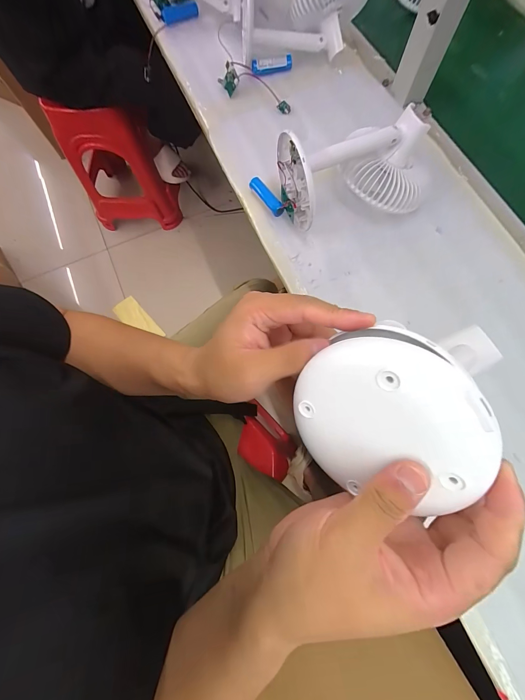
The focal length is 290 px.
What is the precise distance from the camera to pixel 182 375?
0.779 ft

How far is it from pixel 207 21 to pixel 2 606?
2.847ft

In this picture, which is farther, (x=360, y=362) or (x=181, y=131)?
(x=181, y=131)

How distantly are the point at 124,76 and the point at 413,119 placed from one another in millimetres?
850

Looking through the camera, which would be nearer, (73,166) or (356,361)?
(356,361)

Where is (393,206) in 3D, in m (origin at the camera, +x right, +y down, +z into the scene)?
(0.168, -0.183, 0.368)

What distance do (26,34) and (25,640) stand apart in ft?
3.83

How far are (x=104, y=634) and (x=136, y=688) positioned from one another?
0.174ft

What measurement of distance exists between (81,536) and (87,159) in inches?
73.21

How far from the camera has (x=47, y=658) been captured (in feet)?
0.48

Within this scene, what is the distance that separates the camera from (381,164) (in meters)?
0.35

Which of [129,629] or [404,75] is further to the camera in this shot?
[404,75]

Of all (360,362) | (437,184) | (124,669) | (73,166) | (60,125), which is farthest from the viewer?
(73,166)

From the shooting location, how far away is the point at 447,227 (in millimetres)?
387

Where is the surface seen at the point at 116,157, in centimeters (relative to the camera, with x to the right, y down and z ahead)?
(-73.3, -96.5, 144.6)

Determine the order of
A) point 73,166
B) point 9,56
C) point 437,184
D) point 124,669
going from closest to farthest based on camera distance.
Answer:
point 124,669 → point 437,184 → point 9,56 → point 73,166

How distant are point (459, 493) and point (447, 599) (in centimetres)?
4.6

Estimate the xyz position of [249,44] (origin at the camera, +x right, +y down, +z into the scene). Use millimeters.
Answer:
(-21, -504, 474)

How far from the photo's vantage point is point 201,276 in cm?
145.7

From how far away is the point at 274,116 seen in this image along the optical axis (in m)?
0.47

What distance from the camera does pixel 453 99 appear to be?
525 millimetres

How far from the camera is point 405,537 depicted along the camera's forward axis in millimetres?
167

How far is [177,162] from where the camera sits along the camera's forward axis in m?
1.24
